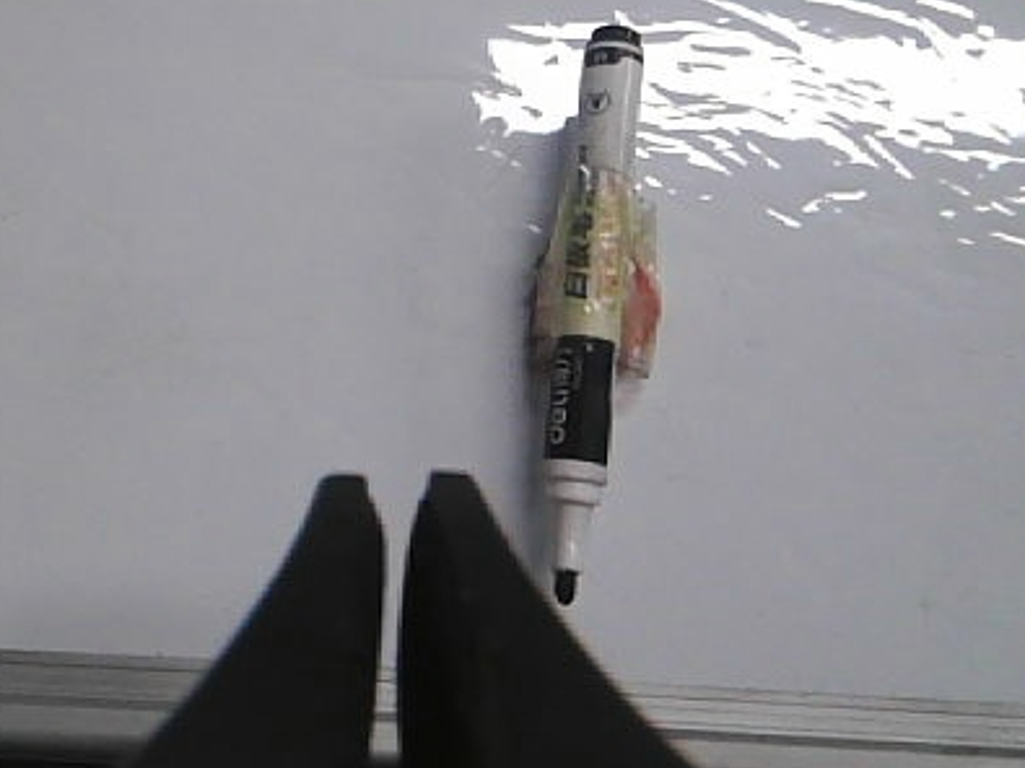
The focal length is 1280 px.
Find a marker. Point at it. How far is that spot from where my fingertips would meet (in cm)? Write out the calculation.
Where the fingertips would meet: at (394, 565), depth ≈ 11.6 cm
Marker: at (590, 265), depth ≈ 29.5 cm
Forward = object depth - fingertip depth = 29.5 - 11.6 = 17.9 cm
Right of the fingertips ≈ 4.5 cm
Down from the fingertips ≈ -1.8 cm
Total distance = √(forward² + right² + down²) = √(17.9² + 4.5² + (-1.8)²) = 18.5 cm
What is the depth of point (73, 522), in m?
0.293
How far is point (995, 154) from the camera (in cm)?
33.6
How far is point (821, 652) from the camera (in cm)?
28.7
